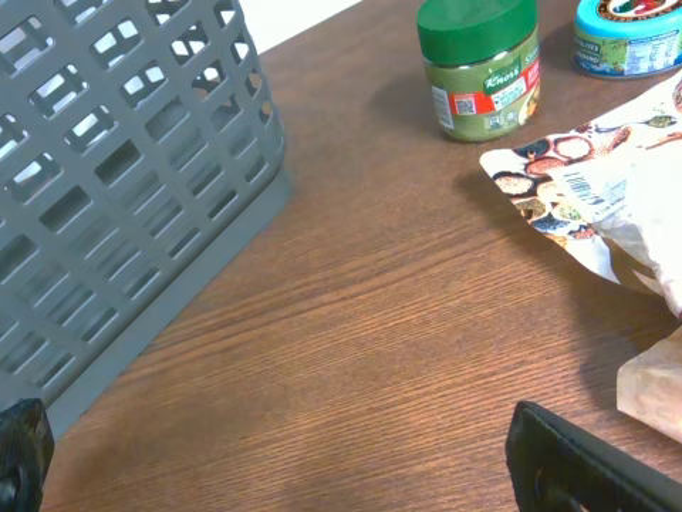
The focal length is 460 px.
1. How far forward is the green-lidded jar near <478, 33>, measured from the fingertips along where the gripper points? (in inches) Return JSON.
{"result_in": 8.4}
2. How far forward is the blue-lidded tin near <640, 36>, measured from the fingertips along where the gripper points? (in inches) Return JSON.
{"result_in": 9.2}
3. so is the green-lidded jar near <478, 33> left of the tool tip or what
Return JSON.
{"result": false}
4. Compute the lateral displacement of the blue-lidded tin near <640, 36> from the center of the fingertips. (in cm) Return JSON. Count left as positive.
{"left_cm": -21.4}
